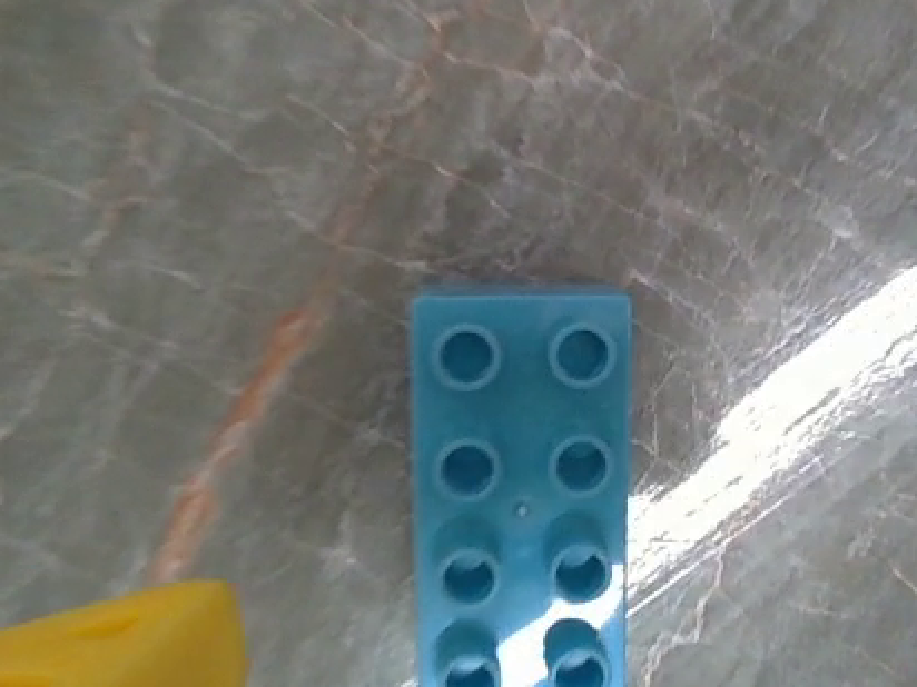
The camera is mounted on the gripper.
<question>What's the lateral misalignment of the blue lego near (519, 499) relative to the jaws? A rough figure will do.</question>
<answer>left by 1 centimeter</answer>
<question>how far forward along the approach axis is the blue lego near (519, 499) relative to the finger tips
A rough figure will do.</question>
<answer>3 centimeters</answer>
